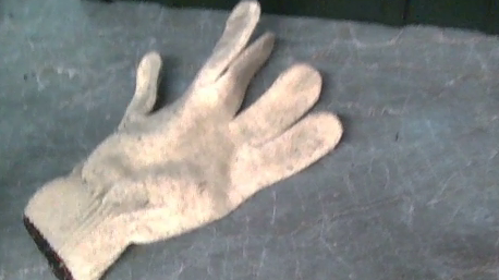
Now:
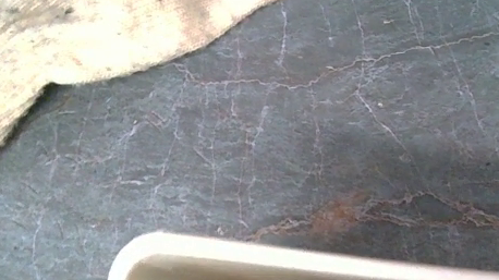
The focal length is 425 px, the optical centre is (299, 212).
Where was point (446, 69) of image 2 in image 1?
[373, 220]
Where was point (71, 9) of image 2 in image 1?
[148, 200]
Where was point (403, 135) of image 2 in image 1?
[350, 262]
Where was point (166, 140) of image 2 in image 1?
[202, 274]
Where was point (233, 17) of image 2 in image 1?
[243, 197]
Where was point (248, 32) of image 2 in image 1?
[252, 205]
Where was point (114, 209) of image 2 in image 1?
out of view
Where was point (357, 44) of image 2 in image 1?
[319, 209]
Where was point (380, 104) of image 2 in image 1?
[335, 244]
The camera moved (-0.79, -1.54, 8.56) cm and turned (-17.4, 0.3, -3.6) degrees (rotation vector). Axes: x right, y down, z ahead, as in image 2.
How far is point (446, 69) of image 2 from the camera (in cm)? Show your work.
Same point in image 1: (373, 220)
Lens distortion: small
With the camera's turn undone = (373, 220) rotated by (17.4, -0.3, 3.6) degrees = (377, 93)
Parallax in x = 377 - 446 = -69 px
Pixels from centre = 377 - 299 = 78 px
Depth = (focal length * move right - pixels from centre * move ahead) / parallax = (425 * (-0.79) - 78 * 8.56) / (-69) = (-335.75 - 667.68) / (-69) = -1003.43 / (-69) = 14.5 cm
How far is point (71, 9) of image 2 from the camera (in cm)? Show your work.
Same point in image 1: (148, 200)
Lens distortion: small
With the camera's turn undone = (148, 200) rotated by (17.4, -0.3, 3.6) degrees = (142, 55)
Parallax in x = 142 - 71 = 71 px
Pixels from centre = 142 - 299 = -157 px
Depth = (focal length * move right - pixels from centre * move ahead) / parallax = (425 * (-0.79) - (-157) * 8.56) / 71 = (-335.75 - (-1343.92)) / 71 = 1008.17 / 71 = 14.2 cm
